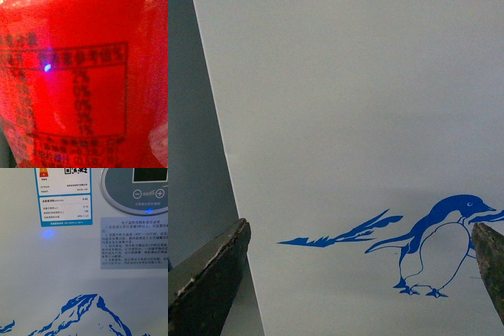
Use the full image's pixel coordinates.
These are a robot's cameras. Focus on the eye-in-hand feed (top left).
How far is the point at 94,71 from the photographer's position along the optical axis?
0.048 metres

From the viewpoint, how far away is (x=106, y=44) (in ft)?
0.154

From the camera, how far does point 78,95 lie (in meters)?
0.049

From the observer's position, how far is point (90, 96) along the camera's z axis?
0.162ft
